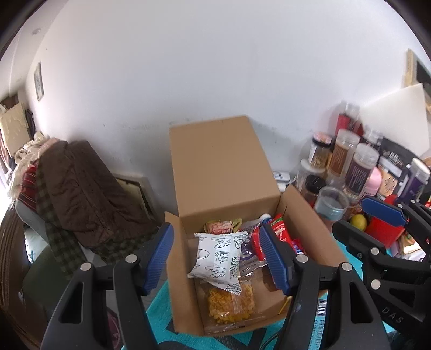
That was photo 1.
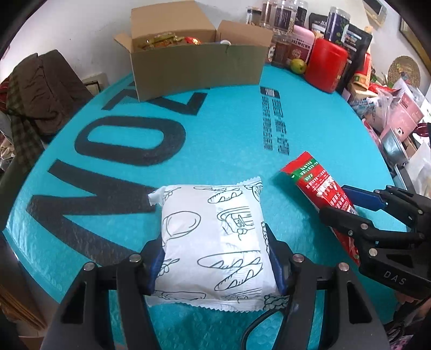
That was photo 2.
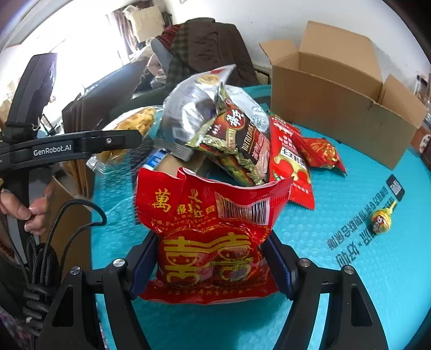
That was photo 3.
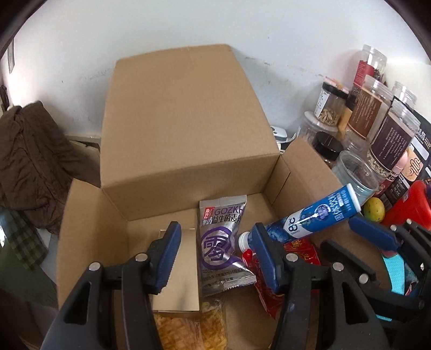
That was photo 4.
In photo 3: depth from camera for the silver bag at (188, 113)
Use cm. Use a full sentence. In camera coordinates, the silver bag at (188, 113) has a depth of 10.3 cm.
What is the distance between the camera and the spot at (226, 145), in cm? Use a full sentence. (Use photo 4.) The z-distance from the camera to the spot at (226, 145) is 19.7 cm.
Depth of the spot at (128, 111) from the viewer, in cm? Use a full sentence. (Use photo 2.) The spot at (128, 111) sits 20.9 cm from the camera.
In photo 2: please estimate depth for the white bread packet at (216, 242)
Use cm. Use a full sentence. The white bread packet at (216, 242) is at a depth of 7.4 cm.
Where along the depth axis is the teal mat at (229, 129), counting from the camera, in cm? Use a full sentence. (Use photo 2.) Measured from the camera, the teal mat at (229, 129) is 19.6 cm away.
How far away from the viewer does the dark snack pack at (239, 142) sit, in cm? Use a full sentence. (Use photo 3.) The dark snack pack at (239, 142) is at a depth of 12.6 cm.
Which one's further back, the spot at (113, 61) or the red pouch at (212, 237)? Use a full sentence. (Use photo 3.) Between the spot at (113, 61) and the red pouch at (212, 237), the one lying at greater depth is the spot at (113, 61).
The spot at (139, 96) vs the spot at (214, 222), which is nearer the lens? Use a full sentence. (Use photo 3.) Comparing the spot at (139, 96) and the spot at (214, 222), the smaller distance from the camera belongs to the spot at (214, 222).
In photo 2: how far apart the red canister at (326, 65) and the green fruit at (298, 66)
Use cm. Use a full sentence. Measured in 3D, the distance from the red canister at (326, 65) to the green fruit at (298, 66) is 9.9 cm.
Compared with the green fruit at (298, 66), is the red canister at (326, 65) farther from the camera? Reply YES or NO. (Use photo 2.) NO
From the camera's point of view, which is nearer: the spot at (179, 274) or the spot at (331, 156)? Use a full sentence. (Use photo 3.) The spot at (179, 274) and the spot at (331, 156) differ in depth, and the closer of them is the spot at (179, 274).
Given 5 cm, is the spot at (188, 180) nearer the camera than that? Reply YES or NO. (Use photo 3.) NO
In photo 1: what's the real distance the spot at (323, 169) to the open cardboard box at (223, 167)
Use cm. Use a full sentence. A string stretched from the spot at (323, 169) to the open cardboard box at (223, 167) would measure 29.1 cm.
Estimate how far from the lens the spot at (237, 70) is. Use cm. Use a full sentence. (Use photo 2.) The range from the camera to the spot at (237, 70) is 23.7 cm.
